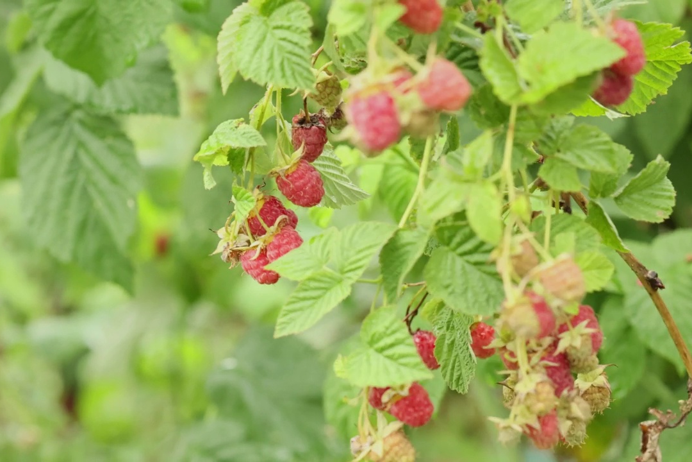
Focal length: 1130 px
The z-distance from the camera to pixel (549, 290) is 38.6 centimetres.
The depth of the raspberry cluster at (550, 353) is 41.9 centimetres.
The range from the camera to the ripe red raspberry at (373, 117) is 38.2 centimetres.
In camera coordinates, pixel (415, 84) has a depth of 38.4 centimetres.
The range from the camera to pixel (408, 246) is 42.9 centimetres.
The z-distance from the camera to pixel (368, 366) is 42.5 centimetres.
